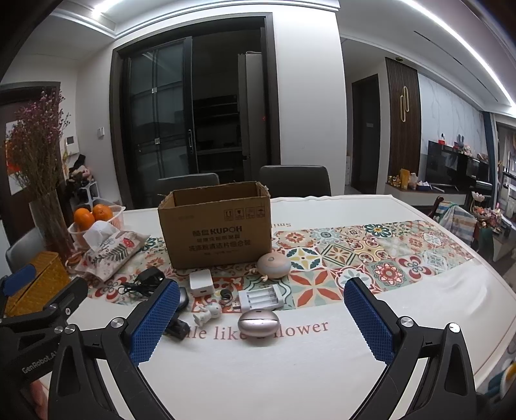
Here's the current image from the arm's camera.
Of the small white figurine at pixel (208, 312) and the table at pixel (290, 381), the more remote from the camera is the small white figurine.
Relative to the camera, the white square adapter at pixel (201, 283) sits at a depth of 35 centimeters.
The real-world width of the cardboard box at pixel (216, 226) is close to 23 centimeters.
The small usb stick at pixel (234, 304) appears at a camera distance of 32 centimeters.
